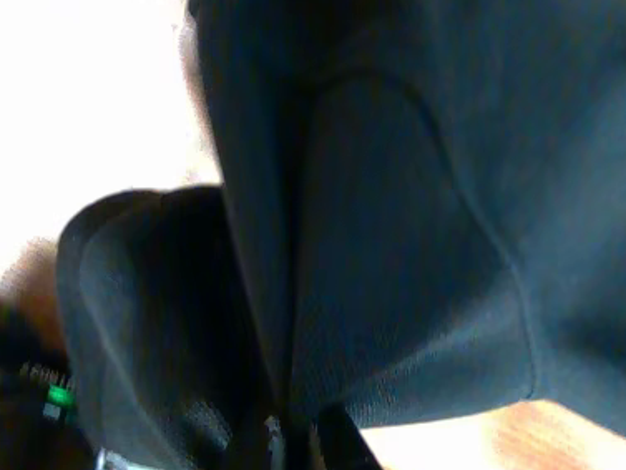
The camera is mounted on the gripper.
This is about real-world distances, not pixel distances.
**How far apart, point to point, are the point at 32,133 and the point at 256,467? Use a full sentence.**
The distance separating the point at 32,133 and the point at 256,467 is roughly 7.5 inches.

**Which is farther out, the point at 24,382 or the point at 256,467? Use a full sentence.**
Checking the point at 24,382 against the point at 256,467, the farther from the camera turns out to be the point at 24,382.

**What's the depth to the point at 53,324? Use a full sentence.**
The range from the camera to the point at 53,324 is 9.8 inches.

